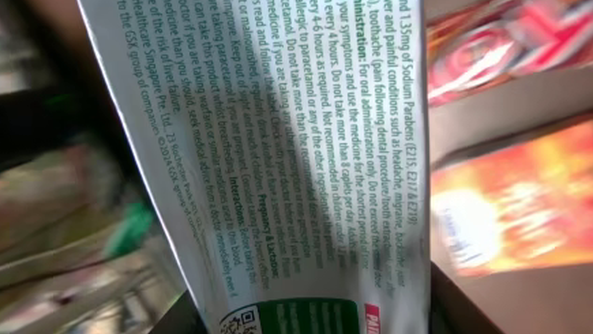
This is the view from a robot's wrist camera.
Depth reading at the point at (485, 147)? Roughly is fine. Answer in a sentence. I'd say 20 centimeters.
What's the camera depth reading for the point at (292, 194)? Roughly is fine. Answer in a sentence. The depth is 7 centimeters.
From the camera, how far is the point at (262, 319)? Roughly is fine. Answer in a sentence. It's 8 centimeters away.
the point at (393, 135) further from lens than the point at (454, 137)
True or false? false
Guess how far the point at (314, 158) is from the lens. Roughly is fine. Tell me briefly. Close to 7 centimeters.
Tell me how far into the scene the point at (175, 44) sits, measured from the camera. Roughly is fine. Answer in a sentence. The depth is 7 centimeters.
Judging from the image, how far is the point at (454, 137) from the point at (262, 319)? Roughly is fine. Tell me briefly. Straight line: 16 centimeters.
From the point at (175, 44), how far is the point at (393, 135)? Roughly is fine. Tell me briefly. About 4 centimeters, straight-line.
